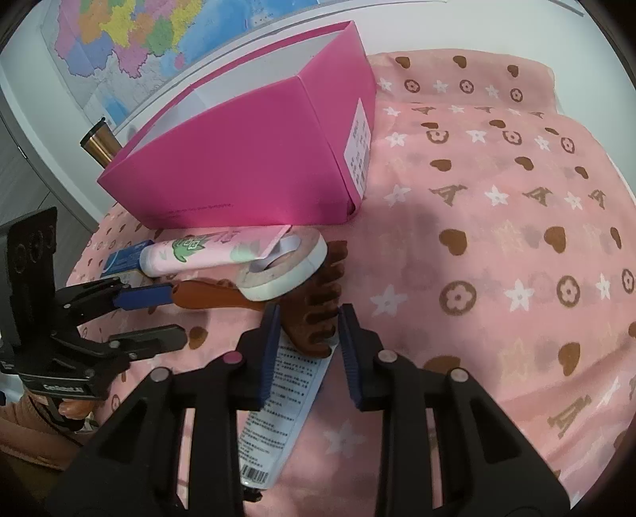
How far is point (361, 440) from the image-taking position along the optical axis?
0.085m

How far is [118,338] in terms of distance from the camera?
0.352ft

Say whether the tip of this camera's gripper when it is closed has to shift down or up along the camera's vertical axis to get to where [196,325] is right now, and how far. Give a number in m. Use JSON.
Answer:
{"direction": "down", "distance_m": 0.019}

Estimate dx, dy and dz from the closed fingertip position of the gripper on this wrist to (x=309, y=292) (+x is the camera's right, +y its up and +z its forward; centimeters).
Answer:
(0.0, 1.4, -0.2)

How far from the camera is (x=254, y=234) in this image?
0.168 metres

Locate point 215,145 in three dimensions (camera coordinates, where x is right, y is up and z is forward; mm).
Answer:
(-55, 62, 129)

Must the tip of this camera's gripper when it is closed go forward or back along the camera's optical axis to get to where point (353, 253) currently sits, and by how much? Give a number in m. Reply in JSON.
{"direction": "forward", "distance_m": 0.022}

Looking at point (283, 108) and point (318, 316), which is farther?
point (318, 316)

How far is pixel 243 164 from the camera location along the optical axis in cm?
14.0

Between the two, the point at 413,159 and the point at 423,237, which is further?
the point at 413,159

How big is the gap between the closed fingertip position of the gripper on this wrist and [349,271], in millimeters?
37

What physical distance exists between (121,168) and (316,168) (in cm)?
18.6

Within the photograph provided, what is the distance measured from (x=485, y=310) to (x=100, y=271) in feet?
1.546

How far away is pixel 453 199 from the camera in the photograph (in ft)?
0.468

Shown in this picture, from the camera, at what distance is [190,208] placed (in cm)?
20.3

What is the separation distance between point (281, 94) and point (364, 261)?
4.04 inches

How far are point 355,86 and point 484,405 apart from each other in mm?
210

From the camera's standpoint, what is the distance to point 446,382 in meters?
0.062

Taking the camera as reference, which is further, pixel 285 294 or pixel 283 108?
pixel 285 294

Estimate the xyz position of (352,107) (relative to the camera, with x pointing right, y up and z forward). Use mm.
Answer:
(31, 101, 150)

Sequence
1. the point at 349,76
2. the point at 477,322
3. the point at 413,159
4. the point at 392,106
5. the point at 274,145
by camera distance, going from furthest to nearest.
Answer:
the point at 392,106, the point at 413,159, the point at 349,76, the point at 274,145, the point at 477,322

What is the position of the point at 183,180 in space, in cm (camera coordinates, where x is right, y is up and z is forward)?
(-9.7, 5.4, 16.7)

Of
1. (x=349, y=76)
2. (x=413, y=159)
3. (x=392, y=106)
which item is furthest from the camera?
(x=392, y=106)

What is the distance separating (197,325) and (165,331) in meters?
0.037

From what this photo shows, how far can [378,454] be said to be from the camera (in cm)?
7.8

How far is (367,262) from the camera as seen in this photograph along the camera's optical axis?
0.143 metres

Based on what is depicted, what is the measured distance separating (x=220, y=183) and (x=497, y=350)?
0.196m
